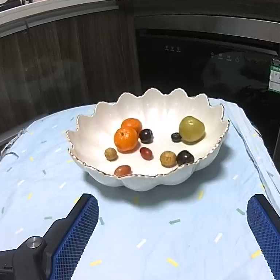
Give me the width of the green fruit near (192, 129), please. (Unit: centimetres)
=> around 4.8 centimetres
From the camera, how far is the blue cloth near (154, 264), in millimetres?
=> around 234 millimetres
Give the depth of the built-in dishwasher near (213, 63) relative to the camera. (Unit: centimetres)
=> around 62.0 centimetres
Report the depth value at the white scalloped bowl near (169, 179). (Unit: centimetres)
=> around 29.8 centimetres
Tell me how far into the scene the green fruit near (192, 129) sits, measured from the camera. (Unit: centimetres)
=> around 40.8 centimetres
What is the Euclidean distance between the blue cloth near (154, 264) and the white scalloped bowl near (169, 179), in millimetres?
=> around 114 millimetres
